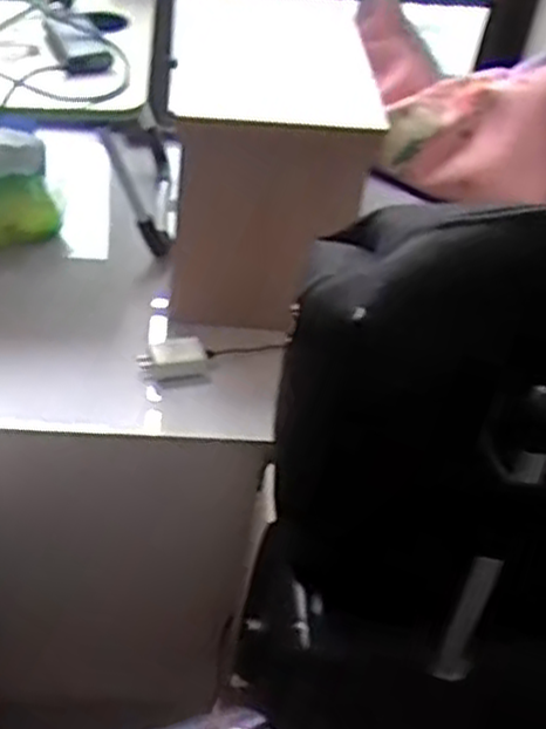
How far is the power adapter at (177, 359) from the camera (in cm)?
103.5
